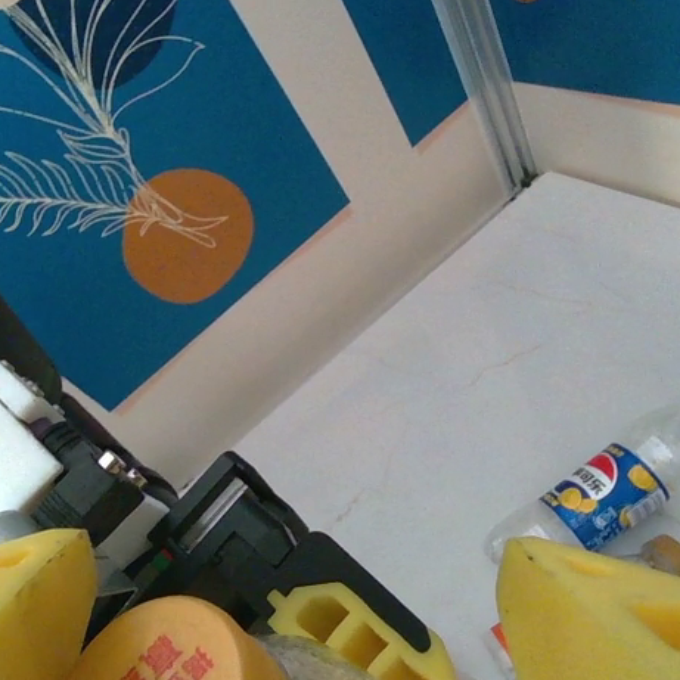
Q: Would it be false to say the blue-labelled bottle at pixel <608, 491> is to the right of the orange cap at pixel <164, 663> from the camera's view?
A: no
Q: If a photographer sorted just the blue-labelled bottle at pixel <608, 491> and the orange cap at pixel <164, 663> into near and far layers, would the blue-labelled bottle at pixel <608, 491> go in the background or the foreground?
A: the background
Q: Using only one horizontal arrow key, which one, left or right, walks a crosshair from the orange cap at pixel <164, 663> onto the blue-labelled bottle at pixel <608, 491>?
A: right
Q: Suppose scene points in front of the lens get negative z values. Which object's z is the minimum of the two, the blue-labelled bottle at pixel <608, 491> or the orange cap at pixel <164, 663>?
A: the blue-labelled bottle
